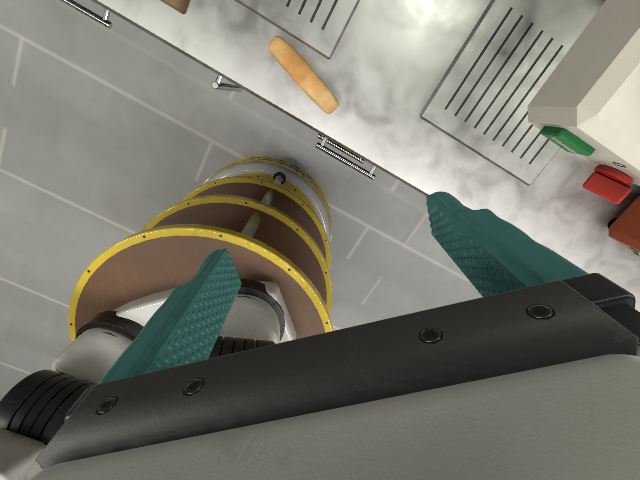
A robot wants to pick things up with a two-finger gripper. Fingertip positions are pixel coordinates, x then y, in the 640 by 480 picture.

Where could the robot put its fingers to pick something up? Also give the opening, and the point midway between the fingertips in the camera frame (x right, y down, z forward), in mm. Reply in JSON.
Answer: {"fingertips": [[292, 90], [317, 62]], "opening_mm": 58, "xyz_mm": [-25, -263, 540]}

